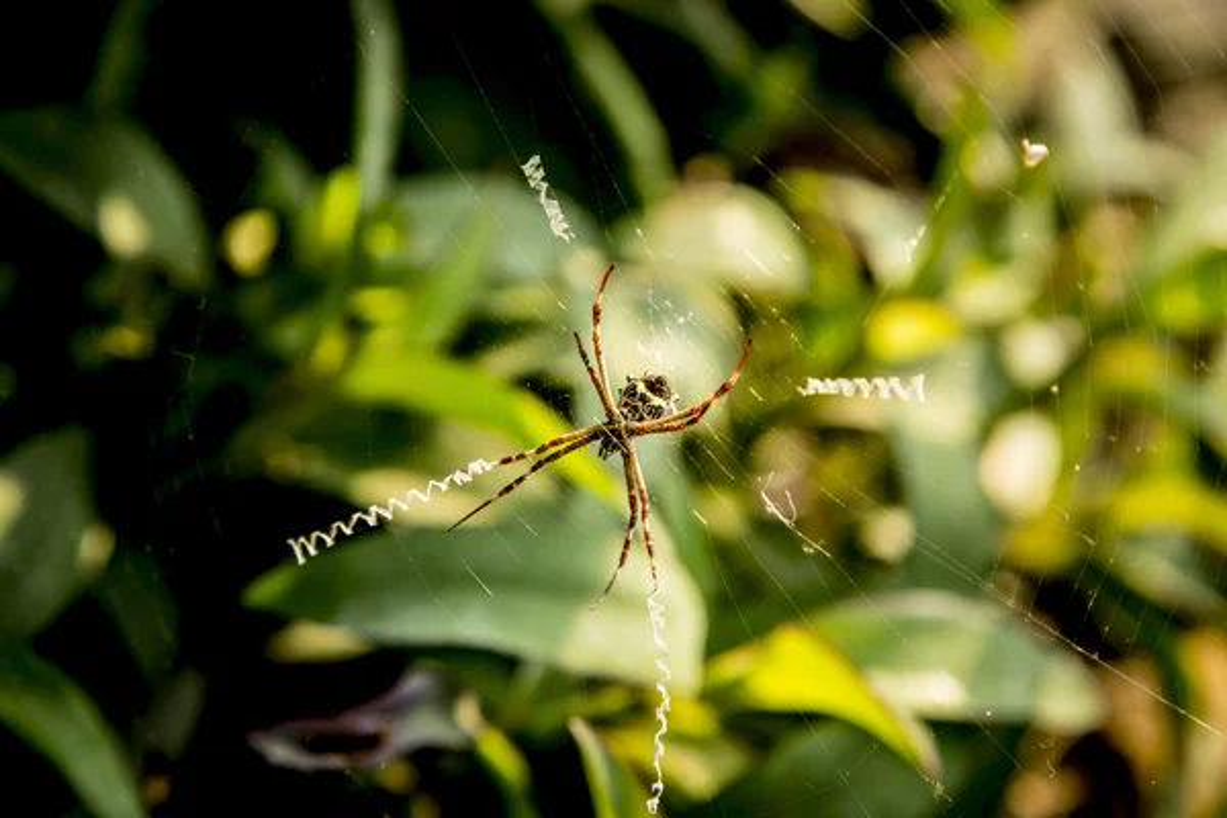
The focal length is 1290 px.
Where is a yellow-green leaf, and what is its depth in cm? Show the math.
Position in the image: (814, 690)
Edges: (720, 655), (931, 739)
Span in the image = √((931 - 720)² + (739 - 655)²) = 227 px
Actual span ≈ 3.5 cm
Distance from the camera = focal length × actual span / span in the image = 1290 × 3.5 / 227 = 19.9 cm
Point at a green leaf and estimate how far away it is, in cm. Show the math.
Position in the image: (504, 594)
Edges: (262, 577), (704, 614)
Span in the image = √((704 - 262)² + (614 - 577)²) = 444 px
Actual span ≈ 7.1 cm
Distance from the camera = focal length × actual span / span in the image = 1290 × 7.1 / 444 = 20.6 cm
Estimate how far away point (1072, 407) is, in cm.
26.9
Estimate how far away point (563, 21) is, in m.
0.271
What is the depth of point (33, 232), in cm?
22.5
